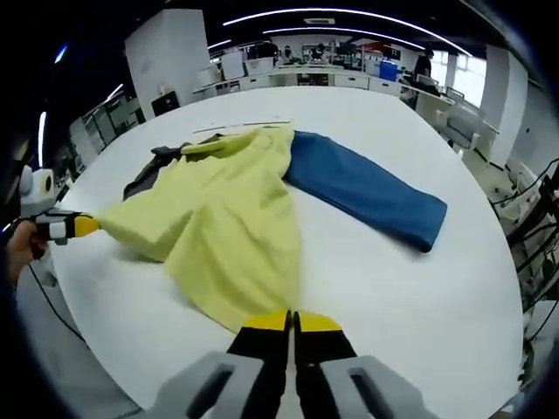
Which one is more in the foreground, the point at (308,129) or the point at (179,256)? -> the point at (179,256)
how far apart the point at (353,285) and the point at (433,285)
A rough figure will do. Write numbers in words. -> ninety-one millimetres
From this vantage point, how far off is the point at (183,312)? A rough figure will do. Write numbers in words. -> one hundred forty-four millimetres
Could you work out the distance between the point at (183,312) and the point at (179,256)? A rough figure will do. Write numbers in words. -> fifty-seven millimetres
How far back from the lens is the point at (332,226)? A rough figure will do. Write numbers in words. -> one hundred ninety-four millimetres
